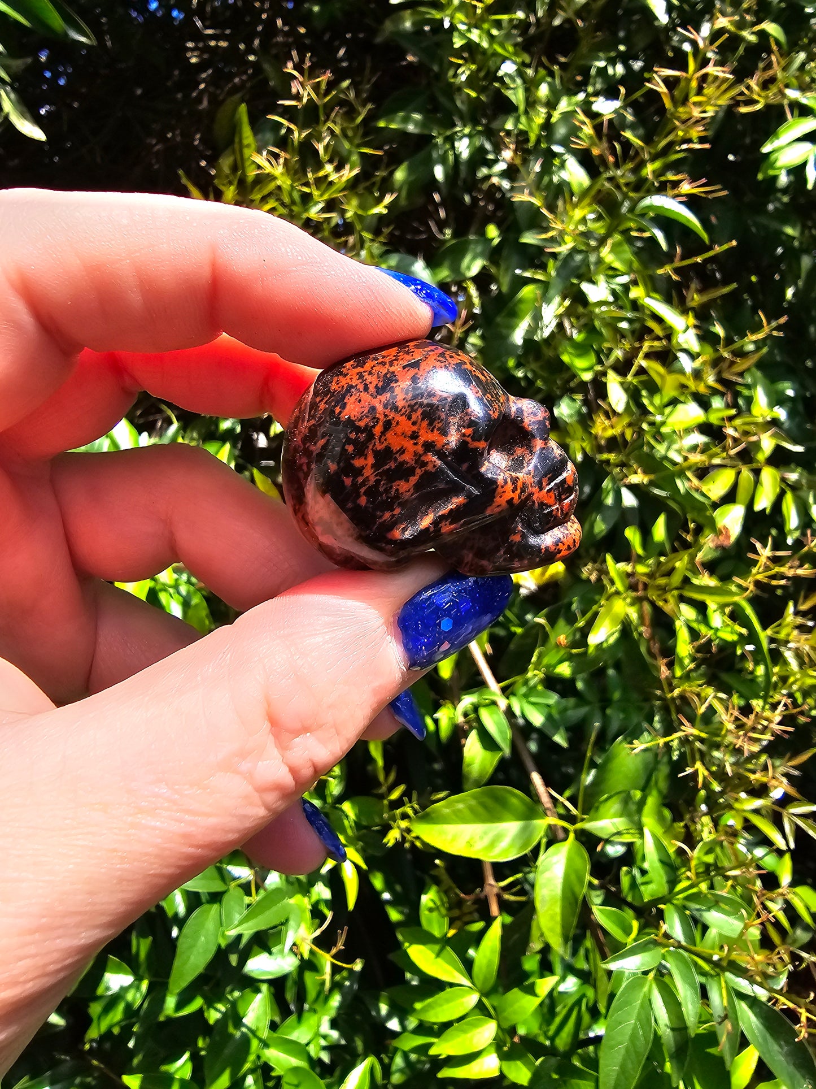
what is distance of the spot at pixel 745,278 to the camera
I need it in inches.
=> 16.3 inches.
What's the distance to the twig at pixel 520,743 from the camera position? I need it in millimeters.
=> 351 millimeters.
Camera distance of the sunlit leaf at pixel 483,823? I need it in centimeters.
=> 31.2 centimeters.
